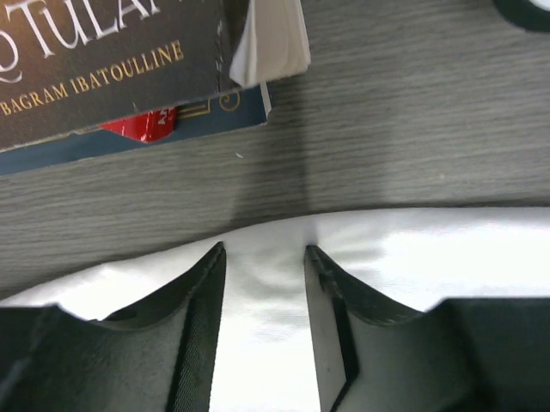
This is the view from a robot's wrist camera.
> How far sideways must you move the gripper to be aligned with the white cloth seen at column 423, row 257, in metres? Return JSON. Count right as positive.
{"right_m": 0.067}
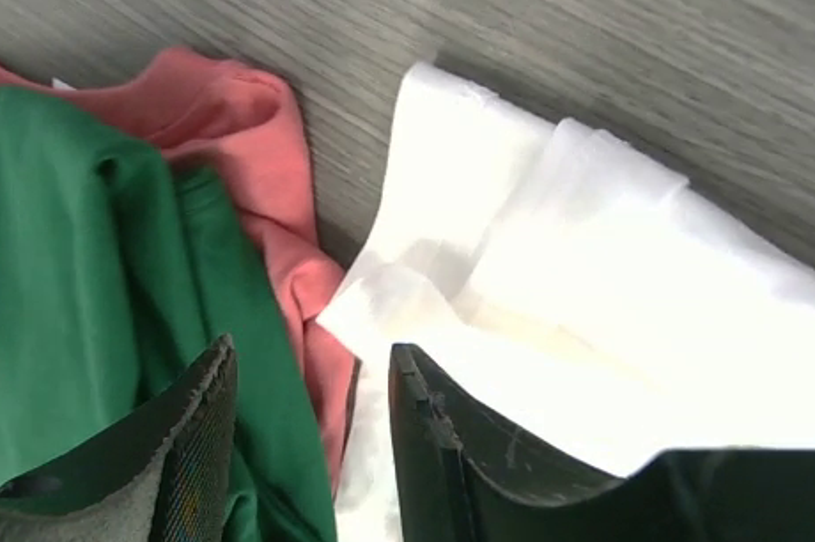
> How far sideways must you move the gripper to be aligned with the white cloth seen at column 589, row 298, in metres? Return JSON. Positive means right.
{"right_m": 0.064}
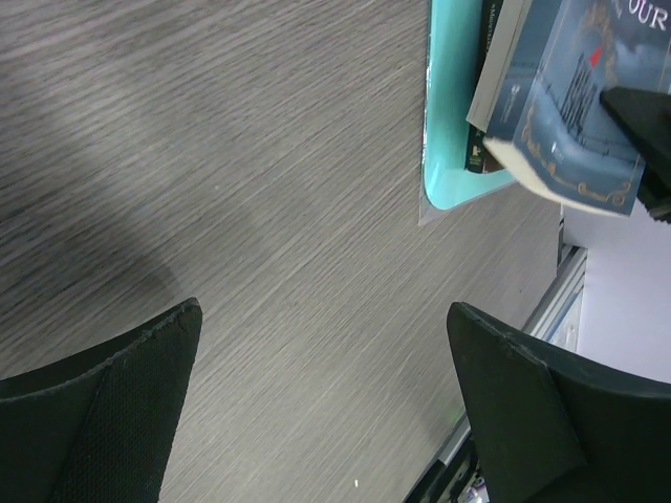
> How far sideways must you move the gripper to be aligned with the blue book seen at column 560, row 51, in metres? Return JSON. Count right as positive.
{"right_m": 0.125}
